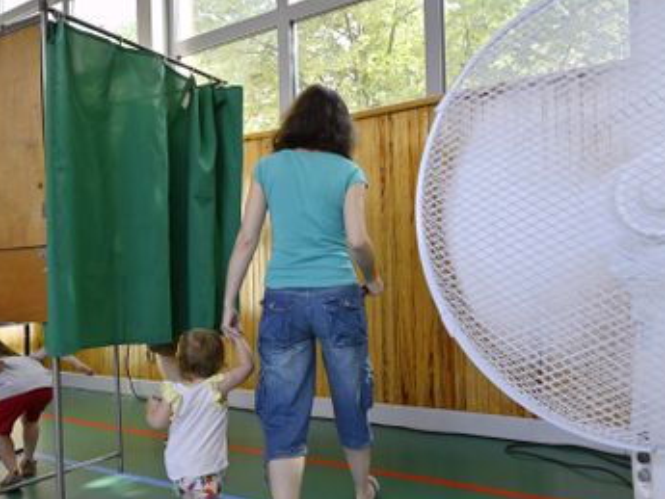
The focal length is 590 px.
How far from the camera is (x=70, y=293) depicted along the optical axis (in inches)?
74.1

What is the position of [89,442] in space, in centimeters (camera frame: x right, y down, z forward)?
(-135, 109, 345)

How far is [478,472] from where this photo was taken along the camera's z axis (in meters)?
2.55

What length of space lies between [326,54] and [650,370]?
12.7 feet

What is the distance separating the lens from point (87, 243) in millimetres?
1979

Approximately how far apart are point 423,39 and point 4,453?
10.1ft

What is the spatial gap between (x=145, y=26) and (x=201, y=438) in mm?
3982

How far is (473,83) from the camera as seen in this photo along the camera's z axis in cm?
67

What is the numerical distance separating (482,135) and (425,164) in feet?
0.25

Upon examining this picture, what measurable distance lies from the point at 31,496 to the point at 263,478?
0.97 m

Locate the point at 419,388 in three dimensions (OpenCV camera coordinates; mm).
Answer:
(502, 797, 3290)

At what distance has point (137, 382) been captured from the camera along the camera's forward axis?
4.76m

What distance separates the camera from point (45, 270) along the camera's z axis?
1.90 metres

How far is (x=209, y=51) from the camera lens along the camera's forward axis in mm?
4780

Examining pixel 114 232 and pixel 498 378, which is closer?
pixel 498 378

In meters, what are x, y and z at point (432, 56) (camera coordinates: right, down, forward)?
(0.61, -1.16, 3.54)

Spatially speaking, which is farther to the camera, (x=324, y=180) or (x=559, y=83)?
(x=324, y=180)

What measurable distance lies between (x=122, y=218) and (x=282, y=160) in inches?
26.1

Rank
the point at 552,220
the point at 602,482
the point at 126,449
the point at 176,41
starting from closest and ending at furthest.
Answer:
the point at 552,220 → the point at 602,482 → the point at 126,449 → the point at 176,41

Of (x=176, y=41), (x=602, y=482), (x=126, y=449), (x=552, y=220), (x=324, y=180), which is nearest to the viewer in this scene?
(x=552, y=220)

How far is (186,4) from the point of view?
496 centimetres

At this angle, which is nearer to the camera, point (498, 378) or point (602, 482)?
point (498, 378)

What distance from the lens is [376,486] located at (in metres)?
2.34
